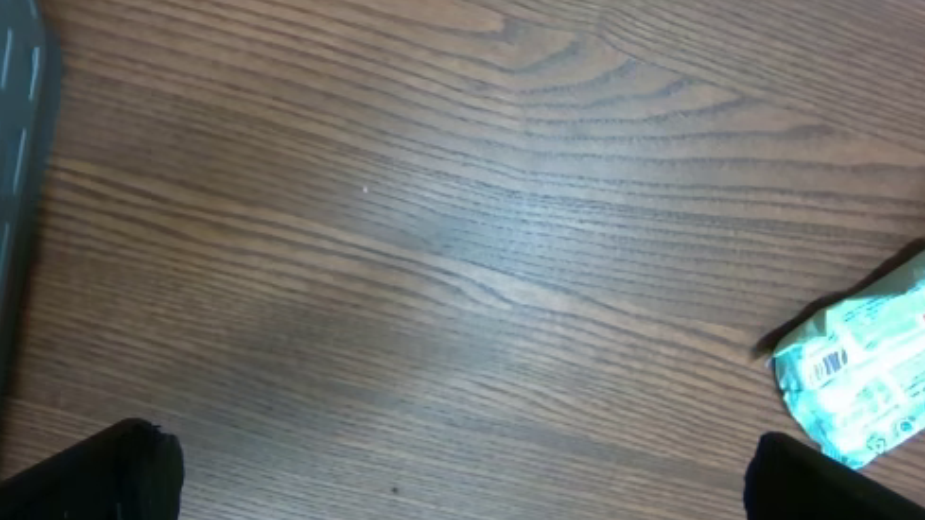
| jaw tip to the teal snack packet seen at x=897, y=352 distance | 32.4 centimetres. |
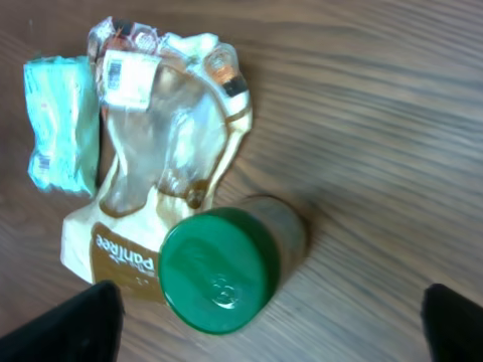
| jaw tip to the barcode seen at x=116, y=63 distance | 23.0 centimetres. |
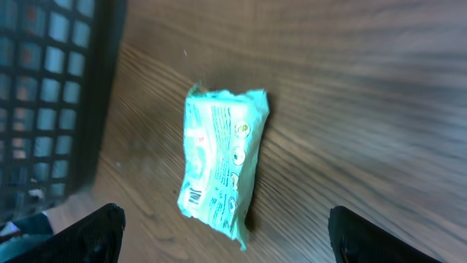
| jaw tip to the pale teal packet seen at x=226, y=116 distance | 8.8 centimetres. |
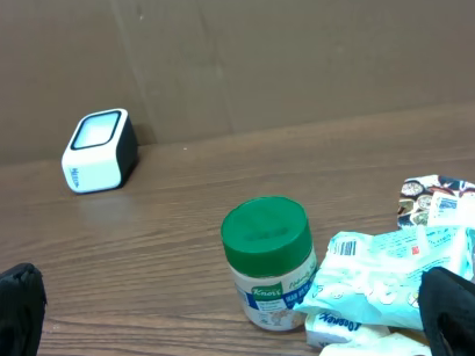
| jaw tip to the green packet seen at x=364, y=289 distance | 17.6 centimetres. |
